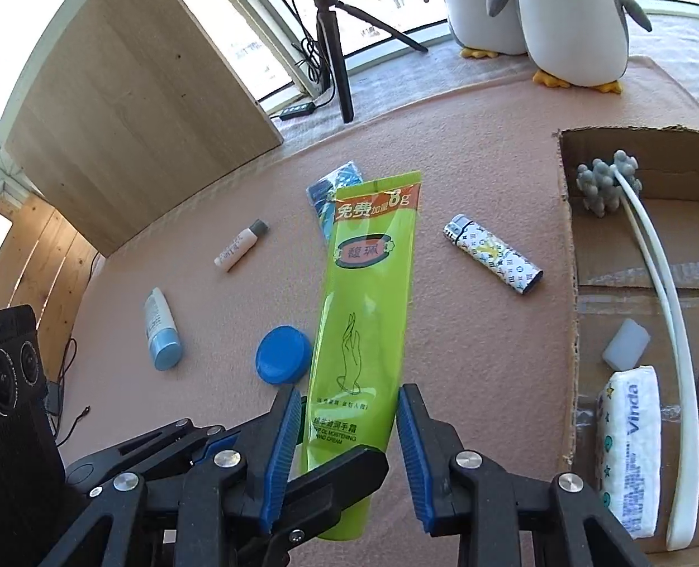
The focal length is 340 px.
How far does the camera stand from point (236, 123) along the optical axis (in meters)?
0.451

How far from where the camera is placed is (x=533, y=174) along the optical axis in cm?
24.9

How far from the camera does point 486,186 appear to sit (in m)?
0.266

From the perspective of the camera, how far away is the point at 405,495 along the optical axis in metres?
0.181

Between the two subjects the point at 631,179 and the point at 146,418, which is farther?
the point at 146,418

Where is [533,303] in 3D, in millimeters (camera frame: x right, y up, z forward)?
(120, -12, 203)

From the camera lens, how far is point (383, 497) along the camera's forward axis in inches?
7.33

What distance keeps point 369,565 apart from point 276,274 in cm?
26.6

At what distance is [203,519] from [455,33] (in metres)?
0.545

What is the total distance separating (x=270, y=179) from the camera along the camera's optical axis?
17.13 inches

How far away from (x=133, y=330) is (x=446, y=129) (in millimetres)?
495

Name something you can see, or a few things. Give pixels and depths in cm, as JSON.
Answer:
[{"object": "box", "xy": [571, 264], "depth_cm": 14.1}, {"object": "lighter", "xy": [493, 260], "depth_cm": 22.1}]

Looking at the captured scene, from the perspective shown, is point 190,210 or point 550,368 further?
point 190,210

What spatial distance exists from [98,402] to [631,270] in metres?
0.657

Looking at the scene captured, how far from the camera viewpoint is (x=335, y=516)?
0.085 metres

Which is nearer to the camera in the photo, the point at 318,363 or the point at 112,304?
the point at 318,363

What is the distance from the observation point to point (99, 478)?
0.310ft

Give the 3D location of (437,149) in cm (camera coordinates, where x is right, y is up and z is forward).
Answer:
(8.6, 13.2, 31.4)
